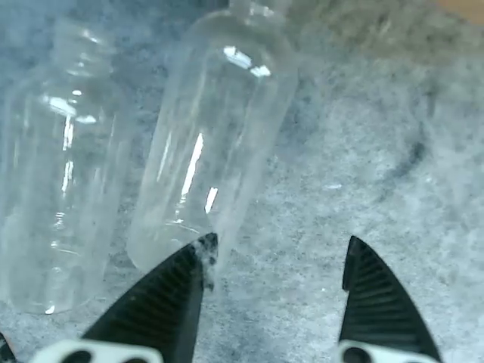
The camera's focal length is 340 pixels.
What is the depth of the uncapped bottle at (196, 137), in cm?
14.5
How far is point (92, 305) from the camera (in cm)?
18.4
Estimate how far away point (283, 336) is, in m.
0.19
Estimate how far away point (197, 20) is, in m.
0.13
